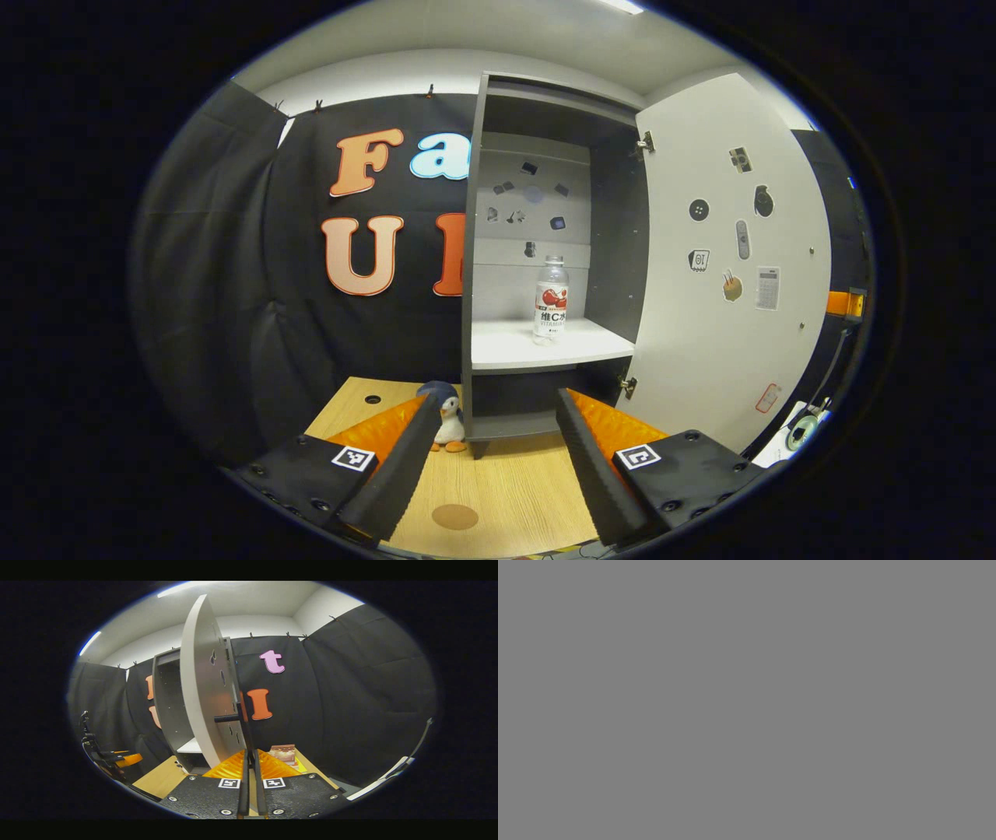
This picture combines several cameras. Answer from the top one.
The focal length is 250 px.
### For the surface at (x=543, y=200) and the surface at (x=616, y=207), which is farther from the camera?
surface at (x=543, y=200)

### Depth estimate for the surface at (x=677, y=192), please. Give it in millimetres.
332

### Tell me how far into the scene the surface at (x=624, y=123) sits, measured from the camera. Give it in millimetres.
399

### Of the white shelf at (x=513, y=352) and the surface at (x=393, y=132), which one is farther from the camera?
surface at (x=393, y=132)

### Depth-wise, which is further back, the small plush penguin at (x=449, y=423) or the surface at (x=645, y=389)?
small plush penguin at (x=449, y=423)

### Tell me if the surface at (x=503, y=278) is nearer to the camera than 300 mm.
No.

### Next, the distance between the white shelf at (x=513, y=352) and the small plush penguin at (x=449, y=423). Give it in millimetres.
283

